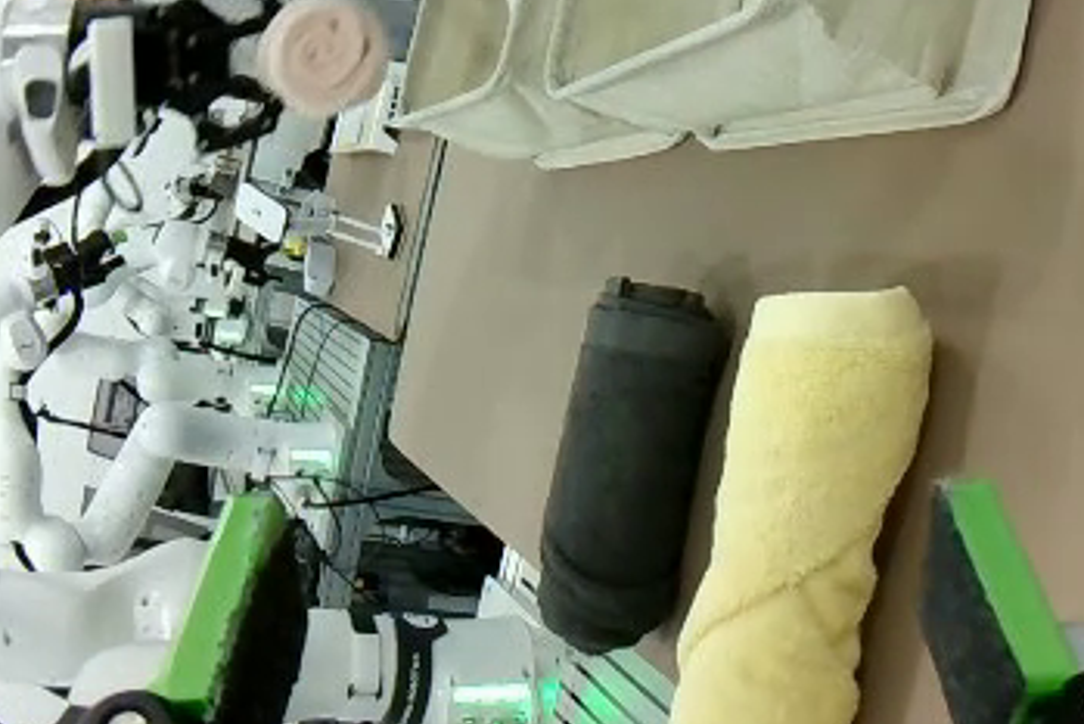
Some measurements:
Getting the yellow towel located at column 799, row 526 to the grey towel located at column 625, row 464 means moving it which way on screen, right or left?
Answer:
left
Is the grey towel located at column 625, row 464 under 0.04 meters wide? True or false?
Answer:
False
